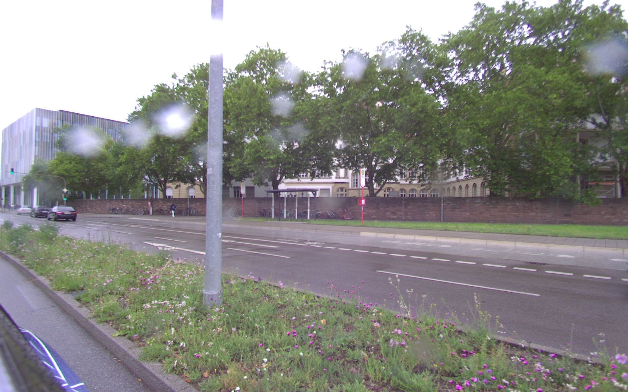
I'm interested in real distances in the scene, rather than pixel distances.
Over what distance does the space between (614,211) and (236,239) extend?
3208 cm

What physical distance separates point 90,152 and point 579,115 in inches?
2693

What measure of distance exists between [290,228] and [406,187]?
2006 inches

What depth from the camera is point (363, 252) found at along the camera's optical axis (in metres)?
11.4

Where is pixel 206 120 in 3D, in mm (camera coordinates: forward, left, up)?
(4059, 1272, 906)

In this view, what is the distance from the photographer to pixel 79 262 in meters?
6.85

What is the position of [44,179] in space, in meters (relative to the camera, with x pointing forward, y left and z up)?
(52.67, 42.68, 2.46)

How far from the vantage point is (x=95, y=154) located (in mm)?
55477

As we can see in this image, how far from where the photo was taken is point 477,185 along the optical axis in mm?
50108

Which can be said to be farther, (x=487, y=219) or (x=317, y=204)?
(x=317, y=204)

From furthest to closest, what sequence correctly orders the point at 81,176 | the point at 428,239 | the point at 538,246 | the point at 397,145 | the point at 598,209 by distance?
the point at 81,176
the point at 598,209
the point at 397,145
the point at 428,239
the point at 538,246

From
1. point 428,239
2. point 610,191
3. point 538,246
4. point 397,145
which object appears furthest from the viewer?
point 610,191

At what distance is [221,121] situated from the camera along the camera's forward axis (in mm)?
4108

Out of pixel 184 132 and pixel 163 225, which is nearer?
pixel 163 225

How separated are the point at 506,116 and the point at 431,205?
9.67m

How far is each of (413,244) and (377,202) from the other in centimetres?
1898

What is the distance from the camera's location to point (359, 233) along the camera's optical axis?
57.2ft

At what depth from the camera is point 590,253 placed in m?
10.8

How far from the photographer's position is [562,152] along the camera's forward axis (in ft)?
84.8

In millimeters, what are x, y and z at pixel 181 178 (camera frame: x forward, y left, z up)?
(41516, 16246, 1977)

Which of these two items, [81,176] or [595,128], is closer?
[595,128]

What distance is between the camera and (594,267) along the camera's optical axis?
8.50m

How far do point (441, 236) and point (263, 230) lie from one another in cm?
1142
